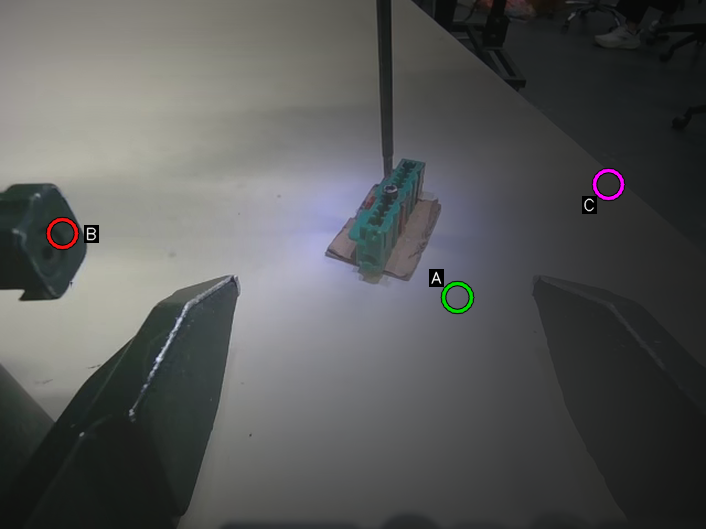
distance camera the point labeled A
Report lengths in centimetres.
13.3 cm
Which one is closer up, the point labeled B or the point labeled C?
the point labeled B
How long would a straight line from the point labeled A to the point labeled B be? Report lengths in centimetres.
10.3 cm
